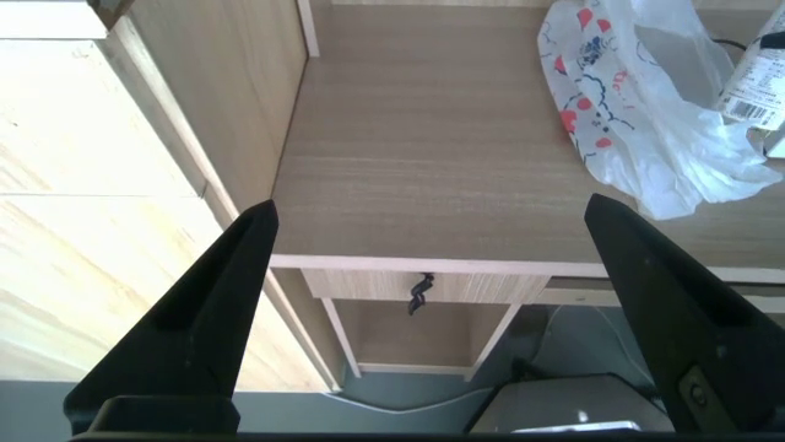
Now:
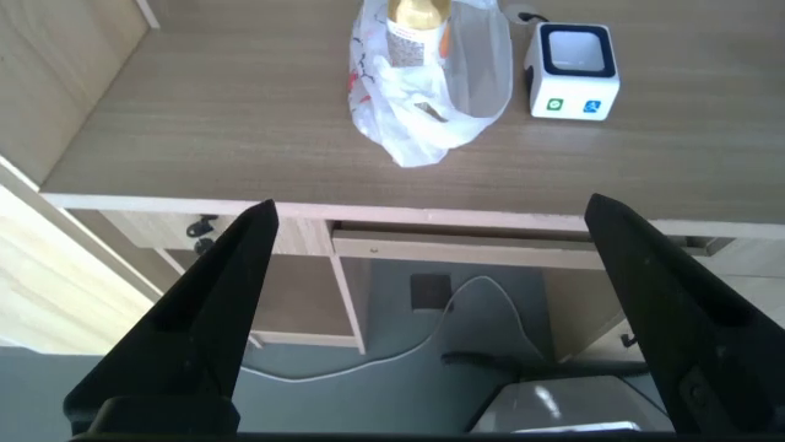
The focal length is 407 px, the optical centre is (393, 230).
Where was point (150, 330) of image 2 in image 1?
on the gripper
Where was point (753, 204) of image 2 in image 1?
out of view
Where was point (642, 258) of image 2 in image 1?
on the gripper
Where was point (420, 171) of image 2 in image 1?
[674, 223]
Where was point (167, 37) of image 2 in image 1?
[332, 69]
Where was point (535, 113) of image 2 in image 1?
[772, 153]
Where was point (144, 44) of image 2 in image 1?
[308, 76]
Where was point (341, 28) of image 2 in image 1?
[514, 55]
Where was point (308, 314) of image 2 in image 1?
[415, 344]
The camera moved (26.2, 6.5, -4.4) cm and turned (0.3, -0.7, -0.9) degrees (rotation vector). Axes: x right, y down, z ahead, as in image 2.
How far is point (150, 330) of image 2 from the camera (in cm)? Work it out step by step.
Match in image 1: it moves with the camera, so can't triangulate
Estimated depth ≈ 8.0 cm
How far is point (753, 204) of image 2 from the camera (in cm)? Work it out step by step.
Match in image 1: out of view, so can't triangulate
Estimated depth ≈ 44.1 cm
